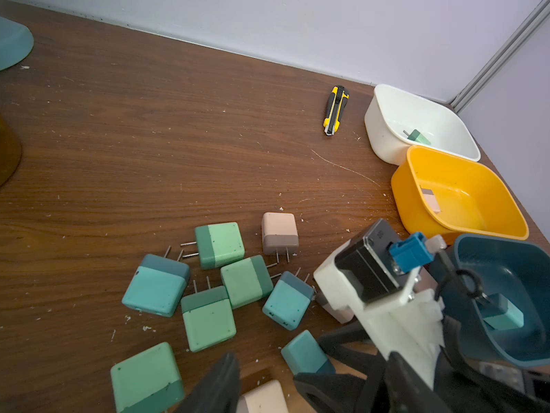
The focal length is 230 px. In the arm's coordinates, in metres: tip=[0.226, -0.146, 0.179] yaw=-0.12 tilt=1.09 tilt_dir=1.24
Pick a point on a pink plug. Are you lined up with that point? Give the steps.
Pink plug: at (264, 397)
Where the gripper would land, going straight down: (247, 375)
Error right in the image ≈ 0.012 m
Error up in the image ≈ -0.017 m
Image right, in the arm's axes = (cos(yaw), sin(yaw)) = (cos(-0.12), sin(-0.12)) = (0.993, -0.120)
Image up, in the arm's axes = (-sin(yaw), cos(yaw)) = (0.120, 0.993)
Move = error right × image right + error up × image up = 0.012 × (0.993, -0.120) + (-0.017) × (0.120, 0.993) = (0.010, -0.018) m
Target = tip + move = (0.226, -0.146) + (0.010, -0.018) = (0.236, -0.164) m
Length of the move = √(0.010² + (-0.018)²) = 0.021 m
Lined up (within 0.02 m)? 0.021 ≥ 0.02, so no
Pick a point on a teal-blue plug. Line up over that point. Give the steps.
Teal-blue plug: at (305, 351)
Where the gripper would land, going straight down: (247, 375)
Error right in the image ≈ 0.044 m
Error up in the image ≈ 0.016 m
Image right, in the arm's axes = (cos(yaw), sin(yaw)) = (cos(-0.12), sin(-0.12)) = (0.993, -0.120)
Image up, in the arm's axes = (-sin(yaw), cos(yaw)) = (0.120, 0.993)
Move = error right × image right + error up × image up = 0.044 × (0.993, -0.120) + 0.016 × (0.120, 0.993) = (0.046, 0.011) m
Target = tip + move = (0.226, -0.146) + (0.046, 0.011) = (0.272, -0.135) m
Length of the move = √(0.046² + 0.011²) = 0.047 m
Already lined up (within 0.02 m)? 0.047 ≥ 0.02, so no
